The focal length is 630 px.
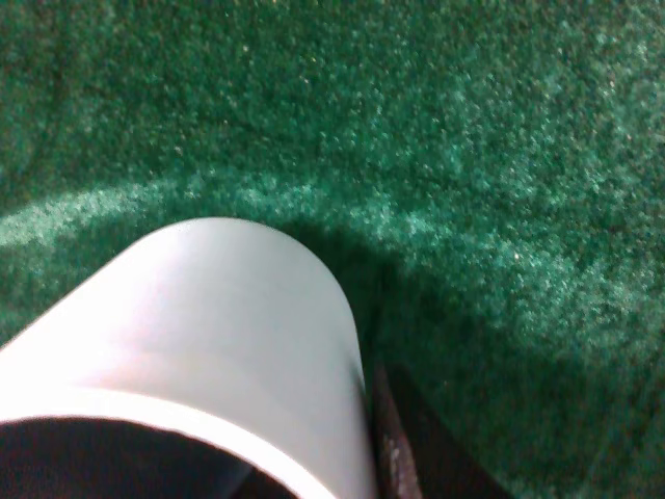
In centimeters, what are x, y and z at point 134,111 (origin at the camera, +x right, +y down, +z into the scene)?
(-5.7, -3.9, 18.1)

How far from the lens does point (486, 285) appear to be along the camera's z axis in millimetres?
193

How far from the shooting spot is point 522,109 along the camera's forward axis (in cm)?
17.8

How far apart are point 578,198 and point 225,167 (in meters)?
0.103

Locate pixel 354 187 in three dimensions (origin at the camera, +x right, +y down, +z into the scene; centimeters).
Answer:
(0.6, -1.8, 18.5)

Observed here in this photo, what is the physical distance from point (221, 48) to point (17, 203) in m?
0.076

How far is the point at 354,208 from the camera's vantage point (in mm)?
187

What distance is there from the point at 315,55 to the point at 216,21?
0.092 ft

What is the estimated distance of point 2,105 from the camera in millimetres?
181

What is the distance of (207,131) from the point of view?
18.2cm

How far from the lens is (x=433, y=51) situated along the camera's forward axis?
0.572 ft

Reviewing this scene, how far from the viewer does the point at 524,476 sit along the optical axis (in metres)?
0.212

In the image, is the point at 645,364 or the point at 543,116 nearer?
the point at 543,116

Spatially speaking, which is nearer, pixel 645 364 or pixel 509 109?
pixel 509 109

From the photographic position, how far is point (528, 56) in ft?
0.571

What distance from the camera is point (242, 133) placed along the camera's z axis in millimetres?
182

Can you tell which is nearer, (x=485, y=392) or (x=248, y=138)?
(x=248, y=138)

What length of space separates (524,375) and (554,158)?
69 mm

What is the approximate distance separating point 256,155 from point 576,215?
0.311 feet

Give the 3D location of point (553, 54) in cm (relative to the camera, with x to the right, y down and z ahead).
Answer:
(5.9, -5.3, 17.4)

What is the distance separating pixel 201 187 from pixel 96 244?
0.037 m
